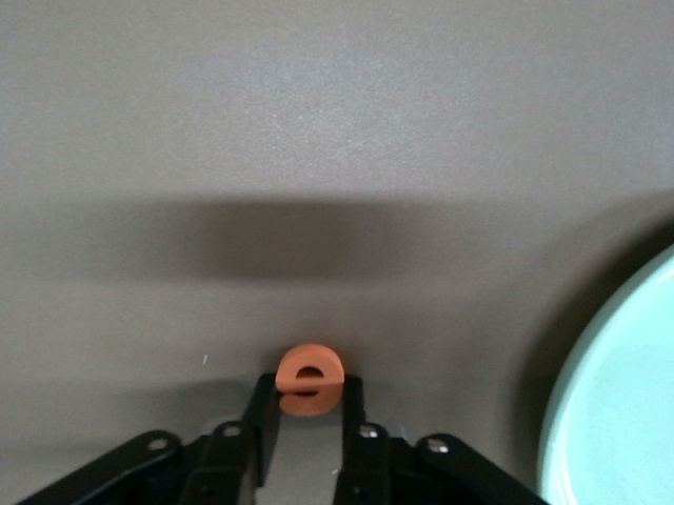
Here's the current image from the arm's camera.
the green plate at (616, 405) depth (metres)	0.159
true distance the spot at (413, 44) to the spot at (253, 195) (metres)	0.075
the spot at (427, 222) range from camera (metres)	0.147
